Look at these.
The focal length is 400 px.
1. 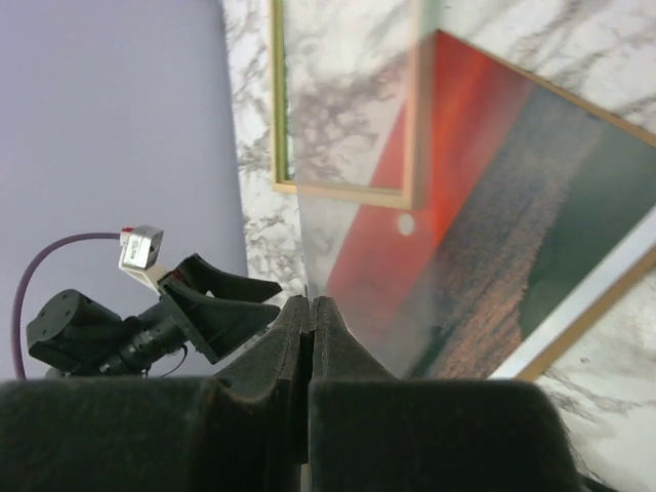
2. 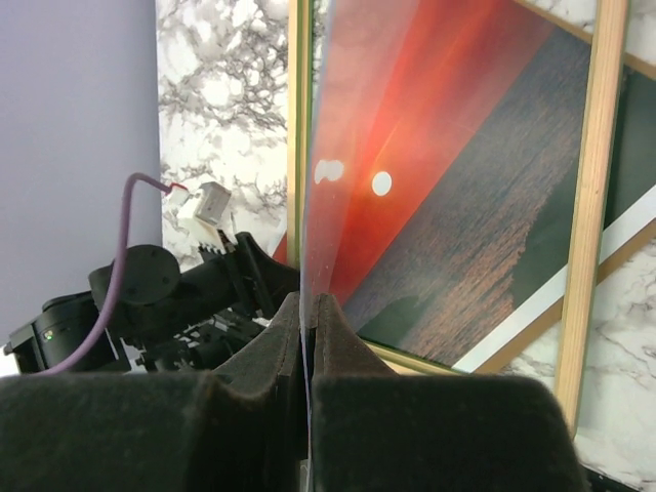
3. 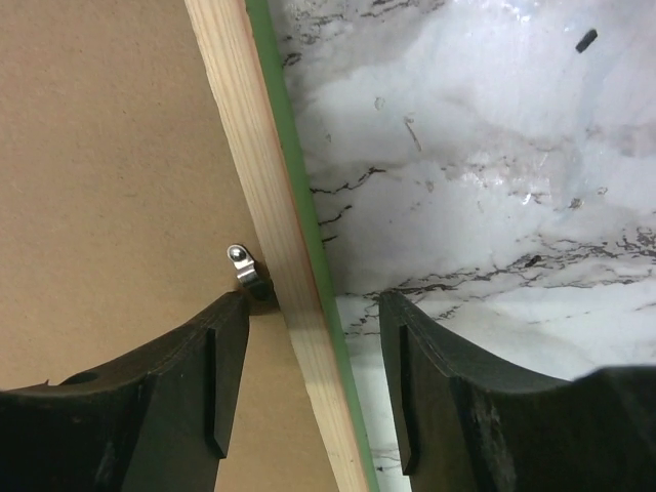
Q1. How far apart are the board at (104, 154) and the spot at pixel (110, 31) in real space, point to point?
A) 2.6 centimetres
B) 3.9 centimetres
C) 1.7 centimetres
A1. B

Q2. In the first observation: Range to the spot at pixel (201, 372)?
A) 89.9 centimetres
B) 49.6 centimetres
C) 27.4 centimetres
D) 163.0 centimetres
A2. A

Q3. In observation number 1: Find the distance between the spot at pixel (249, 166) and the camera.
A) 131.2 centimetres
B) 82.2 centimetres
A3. B

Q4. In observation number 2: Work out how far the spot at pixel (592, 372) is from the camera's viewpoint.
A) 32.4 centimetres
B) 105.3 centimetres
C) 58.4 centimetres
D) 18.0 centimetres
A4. A

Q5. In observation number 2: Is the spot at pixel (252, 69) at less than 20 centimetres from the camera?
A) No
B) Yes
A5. A

